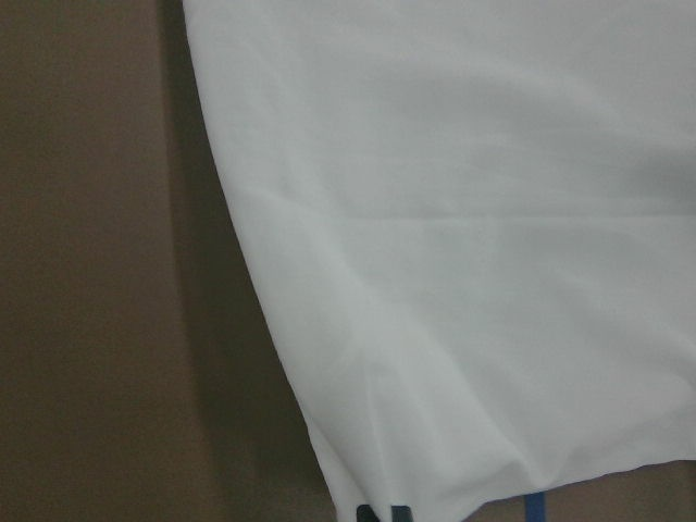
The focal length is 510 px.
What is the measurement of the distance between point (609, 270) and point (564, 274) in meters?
0.026

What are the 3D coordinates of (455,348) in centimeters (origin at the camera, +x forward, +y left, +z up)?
(21.6, -4.5, -3.6)

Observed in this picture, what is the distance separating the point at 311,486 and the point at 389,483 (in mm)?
37

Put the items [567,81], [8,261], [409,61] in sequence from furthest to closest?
[567,81], [409,61], [8,261]

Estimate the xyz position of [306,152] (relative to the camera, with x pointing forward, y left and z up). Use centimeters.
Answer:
(20.9, 1.8, 4.6)

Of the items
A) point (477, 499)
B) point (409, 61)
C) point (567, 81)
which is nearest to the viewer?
point (477, 499)

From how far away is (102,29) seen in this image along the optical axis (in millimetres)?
194

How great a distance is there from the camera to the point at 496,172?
0.765 feet

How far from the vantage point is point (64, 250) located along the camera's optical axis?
0.592ft

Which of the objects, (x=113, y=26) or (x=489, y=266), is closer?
(x=113, y=26)

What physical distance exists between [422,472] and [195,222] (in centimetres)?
12.5

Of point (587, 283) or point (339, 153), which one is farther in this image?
point (587, 283)

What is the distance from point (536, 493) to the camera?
22.0 centimetres

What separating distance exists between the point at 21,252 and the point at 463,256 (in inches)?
6.77

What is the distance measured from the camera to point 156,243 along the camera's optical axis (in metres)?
0.189

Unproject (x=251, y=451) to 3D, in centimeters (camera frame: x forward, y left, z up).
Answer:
(18.9, 3.6, -7.0)

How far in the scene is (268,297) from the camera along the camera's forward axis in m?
0.183

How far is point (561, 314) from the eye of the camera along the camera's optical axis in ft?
0.765

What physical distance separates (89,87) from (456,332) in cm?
17.5

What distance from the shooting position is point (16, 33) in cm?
18.5

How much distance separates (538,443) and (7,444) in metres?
0.203

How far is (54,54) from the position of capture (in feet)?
0.616
